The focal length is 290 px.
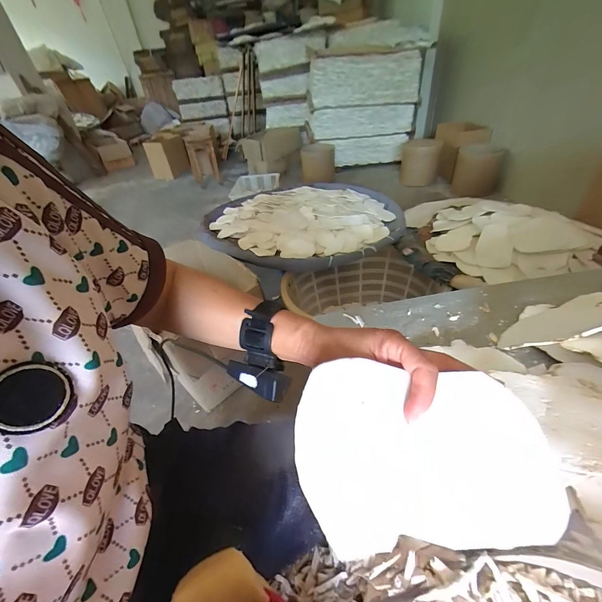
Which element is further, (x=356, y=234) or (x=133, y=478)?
(x=356, y=234)

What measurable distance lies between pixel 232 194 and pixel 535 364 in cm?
252.0

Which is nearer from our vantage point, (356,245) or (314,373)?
(314,373)

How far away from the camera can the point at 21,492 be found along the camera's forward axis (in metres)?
0.143

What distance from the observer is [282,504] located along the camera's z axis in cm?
36.5

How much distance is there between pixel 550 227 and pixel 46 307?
120.3 cm

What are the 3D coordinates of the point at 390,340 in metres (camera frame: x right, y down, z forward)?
(0.077, 0.034, 0.251)

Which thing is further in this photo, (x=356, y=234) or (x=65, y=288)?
(x=356, y=234)

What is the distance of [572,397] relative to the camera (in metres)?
0.321

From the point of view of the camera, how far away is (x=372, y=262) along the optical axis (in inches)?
50.26

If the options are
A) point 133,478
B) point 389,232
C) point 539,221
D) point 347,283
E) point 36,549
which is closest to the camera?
point 36,549

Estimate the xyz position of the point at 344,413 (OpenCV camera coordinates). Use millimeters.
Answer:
(35, 89, 234)

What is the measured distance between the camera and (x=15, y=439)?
0.144m

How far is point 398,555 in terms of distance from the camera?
250mm

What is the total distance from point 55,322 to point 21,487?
8.1 centimetres

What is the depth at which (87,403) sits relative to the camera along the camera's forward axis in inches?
6.79

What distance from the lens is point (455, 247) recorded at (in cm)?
105.3

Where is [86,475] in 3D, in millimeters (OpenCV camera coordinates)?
(-125, 102, 172)

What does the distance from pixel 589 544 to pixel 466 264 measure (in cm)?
85.3

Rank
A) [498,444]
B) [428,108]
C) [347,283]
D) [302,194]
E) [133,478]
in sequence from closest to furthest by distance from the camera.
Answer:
1. [498,444]
2. [133,478]
3. [347,283]
4. [302,194]
5. [428,108]

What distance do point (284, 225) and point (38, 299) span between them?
1.217 m

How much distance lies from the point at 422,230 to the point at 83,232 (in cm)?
126.6

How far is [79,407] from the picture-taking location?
0.168m
